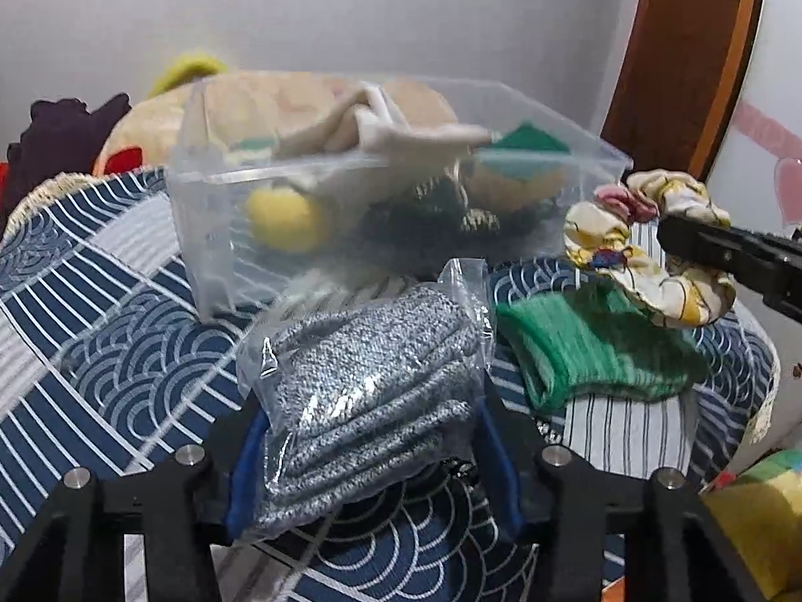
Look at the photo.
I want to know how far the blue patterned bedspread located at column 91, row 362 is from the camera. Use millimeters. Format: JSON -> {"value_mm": 152}
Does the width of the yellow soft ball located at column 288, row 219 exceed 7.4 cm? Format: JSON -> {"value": false}
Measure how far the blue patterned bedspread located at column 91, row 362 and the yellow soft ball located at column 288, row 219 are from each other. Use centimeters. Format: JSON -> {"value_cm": 11.6}
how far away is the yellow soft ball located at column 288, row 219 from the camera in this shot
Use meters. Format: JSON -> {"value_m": 0.162}
